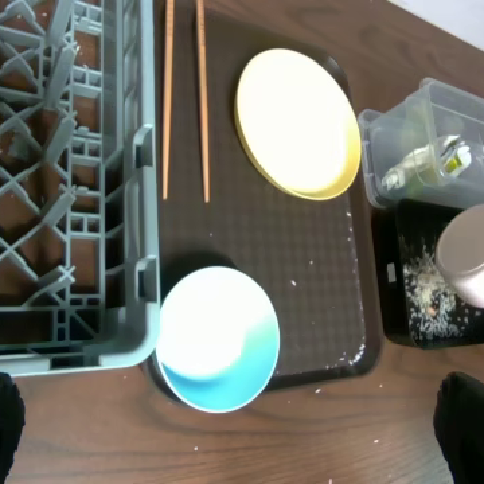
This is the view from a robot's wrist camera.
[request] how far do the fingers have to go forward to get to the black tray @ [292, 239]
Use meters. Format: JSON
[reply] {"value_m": 0.369}
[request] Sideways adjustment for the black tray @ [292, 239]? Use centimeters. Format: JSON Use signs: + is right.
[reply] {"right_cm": 7.7}
